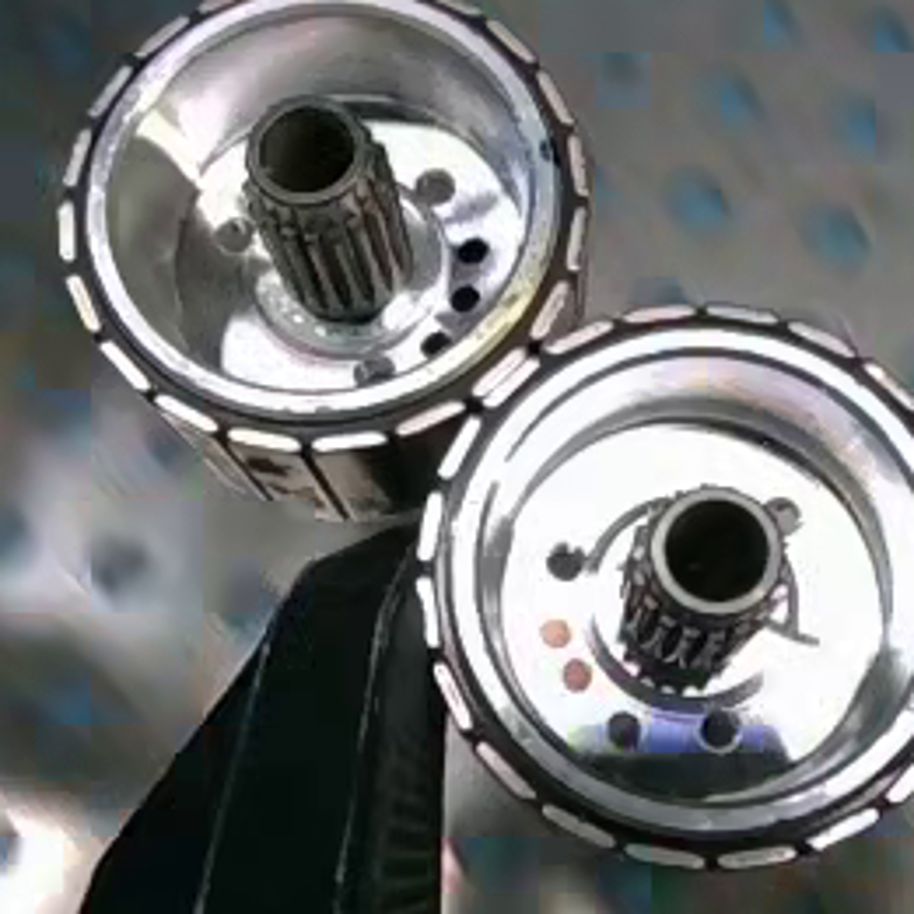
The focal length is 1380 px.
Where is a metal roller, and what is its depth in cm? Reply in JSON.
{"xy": [323, 208], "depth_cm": 9.1}
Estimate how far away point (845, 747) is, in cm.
8.4
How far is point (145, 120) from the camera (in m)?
0.106
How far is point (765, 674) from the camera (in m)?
0.089
